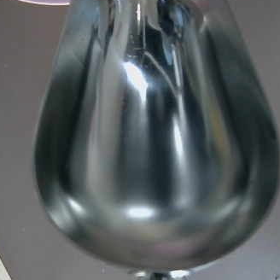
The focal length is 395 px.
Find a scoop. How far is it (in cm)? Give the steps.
Position in the image: (153, 144)
Edge pixels: (36, 187), (278, 181)
Span in pixels = sqrt((278 - 36)^2 + (187 - 181)^2) = 242 px
Physical span: about 8.4 cm
Depth = focal length * physical span / span in pixels = 395 * 8.4 / 242 = 13.7 cm
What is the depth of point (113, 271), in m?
0.419
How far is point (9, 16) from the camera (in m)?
0.329
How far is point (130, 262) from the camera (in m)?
0.123
